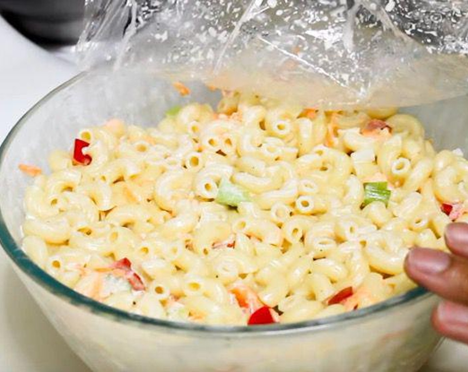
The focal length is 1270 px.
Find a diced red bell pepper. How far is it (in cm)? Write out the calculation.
Location: (129, 273)
Opposite edges: (118, 260), (143, 290)
Apparent size = sqrt((143 - 118)^2 + (290 - 260)^2) = 39 px
Physical size: about 1.6 cm
Depth = focal length * physical size / apparent size = 1270 * 1.6 / 39 = 52.1 cm
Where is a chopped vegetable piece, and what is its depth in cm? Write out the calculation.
Location: (246, 298)
Opposite edges: (234, 285), (258, 309)
Apparent size = sqrt((258 - 234)^2 + (309 - 285)^2) = 34 px
Physical size: about 1.4 cm
Depth = focal length * physical size / apparent size = 1270 * 1.4 / 34 = 52.3 cm
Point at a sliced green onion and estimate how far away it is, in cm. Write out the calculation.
Location: (231, 194)
Opposite edges: (217, 190), (250, 199)
Apparent size = sqrt((250 - 217)^2 + (199 - 190)^2) = 34 px
Physical size: about 1.5 cm
Depth = focal length * physical size / apparent size = 1270 * 1.5 / 34 = 56.0 cm
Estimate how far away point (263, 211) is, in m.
0.559
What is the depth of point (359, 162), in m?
0.577
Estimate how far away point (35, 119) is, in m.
0.575
